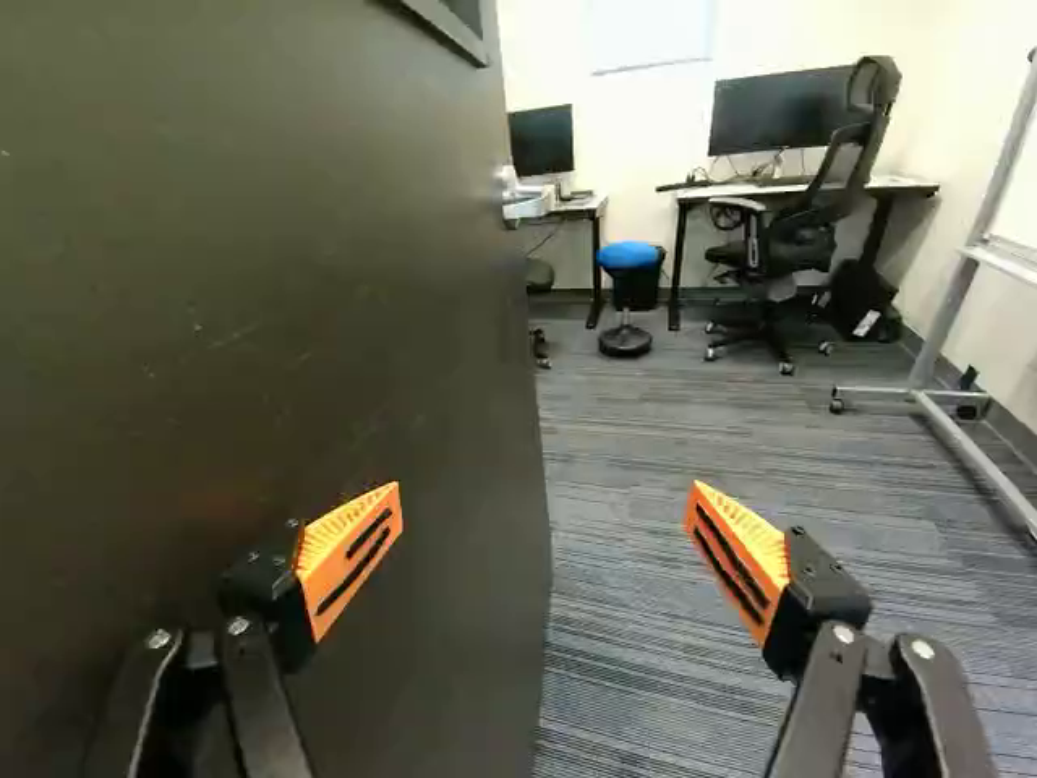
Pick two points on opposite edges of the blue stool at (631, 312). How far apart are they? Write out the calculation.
Physical span ≈ 61.2 cm
Edges: (631, 242), (631, 357)
Span in pixels = 357 − 242 = 115 px
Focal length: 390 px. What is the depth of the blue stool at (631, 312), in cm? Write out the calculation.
Distance from the camera = focal length × physical span / span in pixels = 390 × 61.2 / 115 = 207.5 cm
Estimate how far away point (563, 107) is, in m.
2.274
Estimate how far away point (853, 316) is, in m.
2.183
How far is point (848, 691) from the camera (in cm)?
8.8
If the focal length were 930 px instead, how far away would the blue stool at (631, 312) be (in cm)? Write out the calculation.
Distance from the camera = focal length × physical span / span in pixels = 930 × 61.2 / 115 = 494.9 cm
